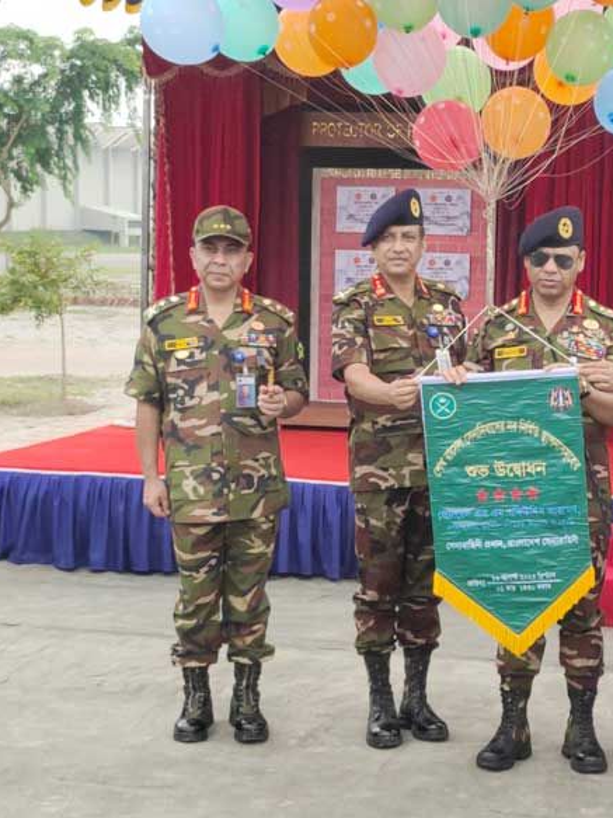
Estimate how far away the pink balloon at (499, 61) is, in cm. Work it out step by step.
Endpoints: (471, 42), (528, 64)
True size ≈ 28.9 cm
Size in pixels = √((528 - 471)² + (64 - 42)²) = 61 px
Focal length ≈ 1410 px
Distance from the camera = focal length · true size / size in pixels = 1410 · 28.9 / 61 = 668.0 cm
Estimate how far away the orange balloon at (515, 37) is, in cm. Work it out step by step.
Endpoints: (486, 36), (547, 35)
True size ≈ 25.5 cm
Size in pixels = √((547 - 486)² + (36 - 35)²) = 61 px
Distance from the camera = focal length · true size / size in pixels = 1410 · 25.5 / 61 = 589.4 cm
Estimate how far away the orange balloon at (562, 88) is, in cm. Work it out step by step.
Endpoints: (532, 64), (593, 96)
True size ≈ 31.9 cm
Size in pixels = √((593 - 532)² + (96 - 64)²) = 69 px
Distance from the camera = focal length · true size / size in pixels = 1410 · 31.9 / 69 = 651.9 cm
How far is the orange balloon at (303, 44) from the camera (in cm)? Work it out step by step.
Endpoints: (285, 10), (317, 78)
True size ≈ 32.3 cm
Size in pixels = √((317 - 285)² + (78 - 10)²) = 75 px
Distance from the camera = focal length · true size / size in pixels = 1410 · 32.3 / 75 = 607.2 cm
